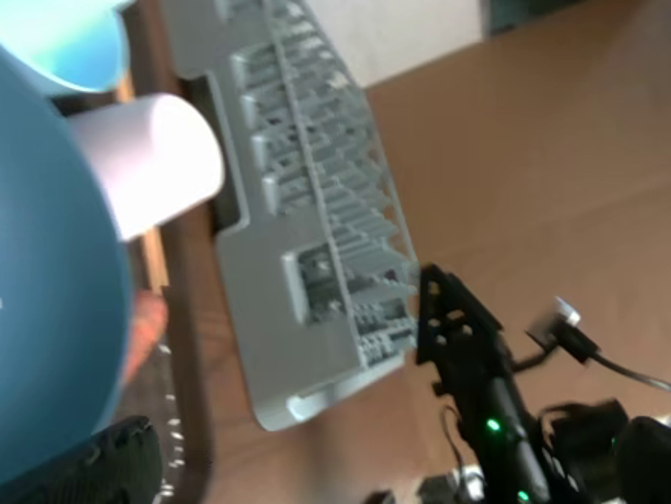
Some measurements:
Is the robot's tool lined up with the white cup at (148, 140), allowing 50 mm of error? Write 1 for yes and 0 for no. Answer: 0
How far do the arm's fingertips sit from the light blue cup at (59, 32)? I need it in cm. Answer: Approximately 25.3 cm.
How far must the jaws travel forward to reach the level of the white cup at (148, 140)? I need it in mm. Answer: Approximately 166 mm.
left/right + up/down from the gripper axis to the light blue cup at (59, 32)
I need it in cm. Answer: Left 15.5 cm, up 7.1 cm.
